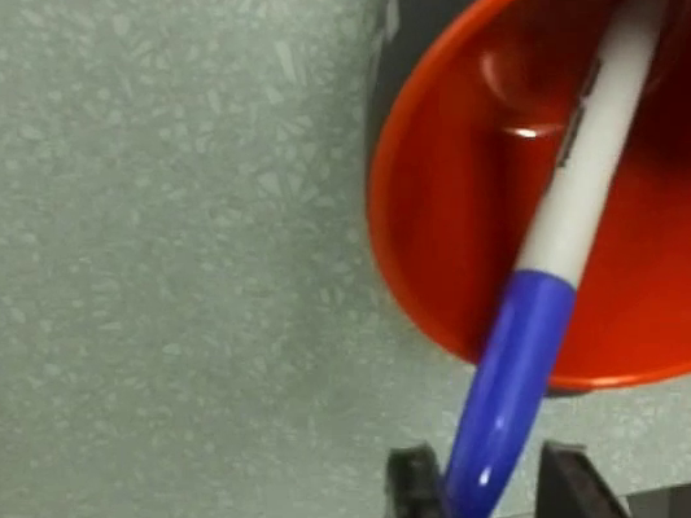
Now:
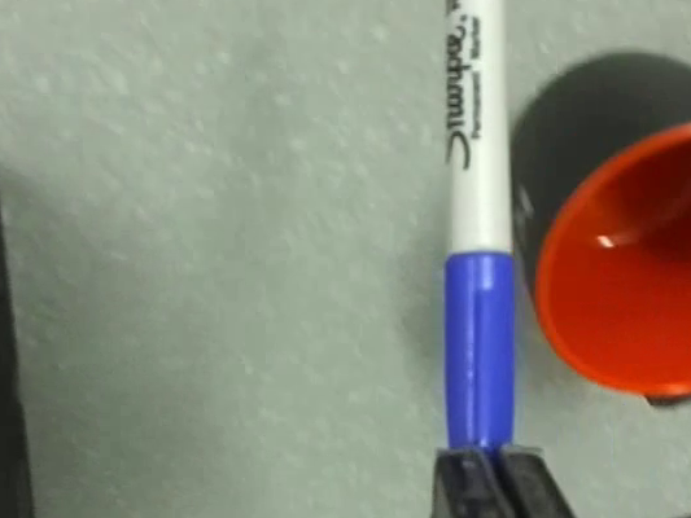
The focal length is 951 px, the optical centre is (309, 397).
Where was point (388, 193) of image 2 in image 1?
[166, 59]
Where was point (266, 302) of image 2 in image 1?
[20, 224]
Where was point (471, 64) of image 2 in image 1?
out of view
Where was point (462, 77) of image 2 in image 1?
out of view
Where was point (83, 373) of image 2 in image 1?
out of view
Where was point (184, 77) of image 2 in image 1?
out of view
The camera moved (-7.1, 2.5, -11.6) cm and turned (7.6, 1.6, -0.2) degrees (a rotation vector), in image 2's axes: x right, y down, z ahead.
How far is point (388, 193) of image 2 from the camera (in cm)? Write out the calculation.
Same point in image 1: (166, 59)
Lens distortion: small
With the camera's turn undone = (166, 59) rotated by (-7.6, -1.6, 0.2) degrees = (145, 194)
Parallax in x = 145 - 388 = -243 px
Pixels from centre = 145 - 309 = -164 px
Depth = (focal length * move right - pixels from centre * move ahead) / parallax = (951 * (-7.1) - (-164) * (-11.6)) / (-243) = (-6752.1 - 1902.4) / (-243) = -8654.5 / (-243) = 35.6 cm
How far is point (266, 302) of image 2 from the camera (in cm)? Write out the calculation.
Same point in image 1: (20, 224)
Lens distortion: small
With the camera's turn undone = (20, 224) rotated by (-7.6, -1.6, 0.2) degrees = (-4, 350)
Parallax in x = -4 - 266 = -270 px
Pixels from centre = -4 - 309 = -313 px
Depth = (focal length * move right - pixels from centre * move ahead) / parallax = (951 * (-7.1) - (-313) * (-11.6)) / (-270) = (-6752.1 - 3630.8) / (-270) = -10382.9 / (-270) = 38.5 cm
